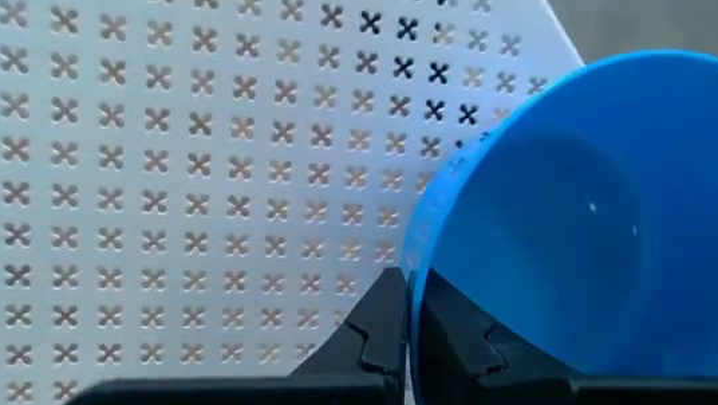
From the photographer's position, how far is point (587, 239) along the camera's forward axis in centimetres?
15.6

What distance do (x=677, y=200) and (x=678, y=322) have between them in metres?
0.043

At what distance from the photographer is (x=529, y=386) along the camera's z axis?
44 mm

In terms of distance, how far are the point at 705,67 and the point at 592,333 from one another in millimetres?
96

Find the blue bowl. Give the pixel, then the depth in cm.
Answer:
(576, 223), 15.5 cm

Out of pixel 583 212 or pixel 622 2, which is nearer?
pixel 583 212

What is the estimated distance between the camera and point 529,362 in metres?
0.061

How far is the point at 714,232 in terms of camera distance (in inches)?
5.49

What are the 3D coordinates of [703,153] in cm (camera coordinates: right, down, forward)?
(10.7, -1.5, 13.1)

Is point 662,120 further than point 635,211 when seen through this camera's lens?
No

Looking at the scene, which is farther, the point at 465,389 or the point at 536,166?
the point at 536,166

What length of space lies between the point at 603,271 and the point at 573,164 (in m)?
0.043

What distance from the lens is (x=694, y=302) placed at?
144 mm

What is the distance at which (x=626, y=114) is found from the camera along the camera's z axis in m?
0.129

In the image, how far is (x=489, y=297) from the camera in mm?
153

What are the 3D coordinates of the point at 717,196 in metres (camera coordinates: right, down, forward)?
(0.116, -0.002, 0.136)

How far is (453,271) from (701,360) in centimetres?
8.6

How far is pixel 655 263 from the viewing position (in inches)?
5.98
